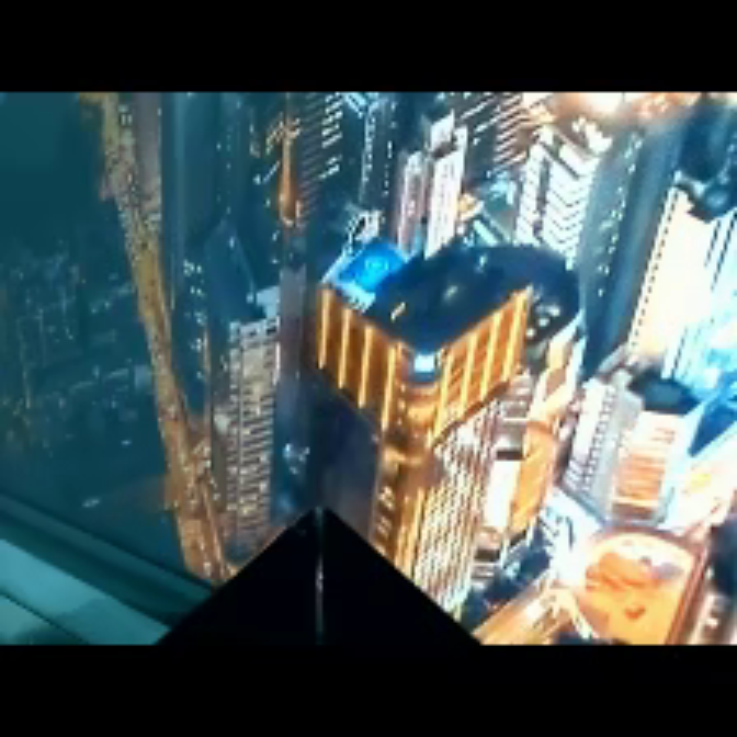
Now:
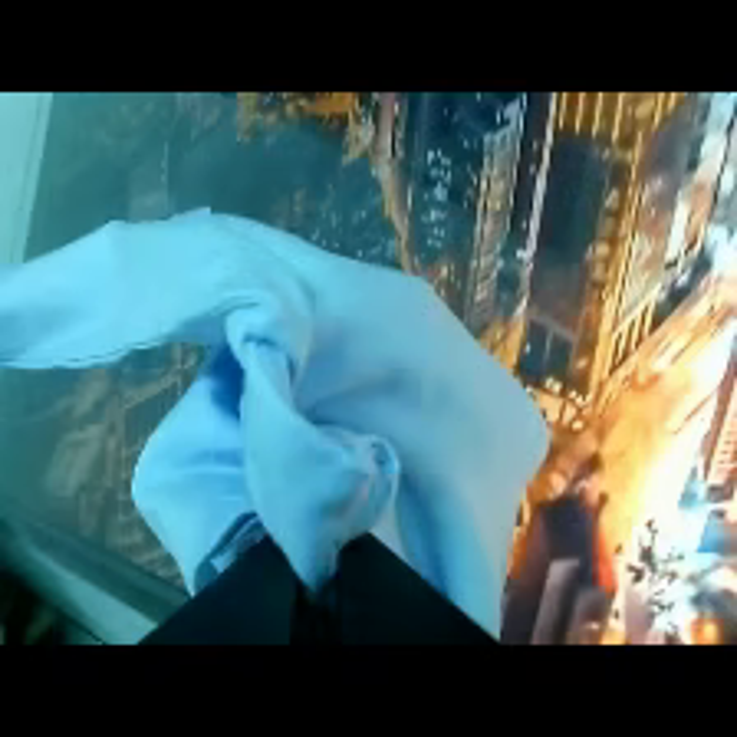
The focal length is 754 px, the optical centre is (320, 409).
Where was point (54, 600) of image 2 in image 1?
out of view
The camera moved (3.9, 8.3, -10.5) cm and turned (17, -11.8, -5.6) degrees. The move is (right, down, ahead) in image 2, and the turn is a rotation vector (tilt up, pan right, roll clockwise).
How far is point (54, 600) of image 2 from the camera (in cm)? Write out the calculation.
Same point in image 1: out of view, so can't triangulate
Depth ≈ 72.9 cm
